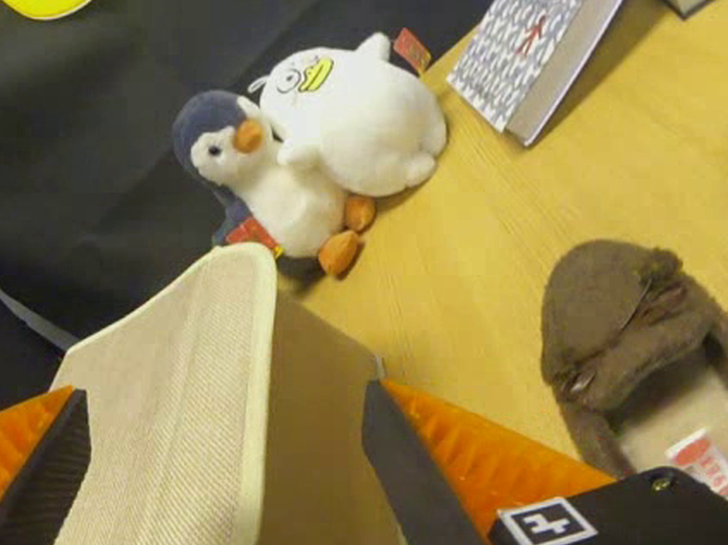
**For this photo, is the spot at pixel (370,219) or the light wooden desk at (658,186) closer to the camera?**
the light wooden desk at (658,186)

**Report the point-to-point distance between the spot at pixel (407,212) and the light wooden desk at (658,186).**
0.260 metres

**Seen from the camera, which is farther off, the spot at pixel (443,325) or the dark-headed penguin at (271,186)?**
the dark-headed penguin at (271,186)

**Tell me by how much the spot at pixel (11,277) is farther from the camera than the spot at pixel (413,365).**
0.520 metres

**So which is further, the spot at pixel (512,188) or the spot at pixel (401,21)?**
the spot at pixel (401,21)

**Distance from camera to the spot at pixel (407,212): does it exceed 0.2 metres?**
yes

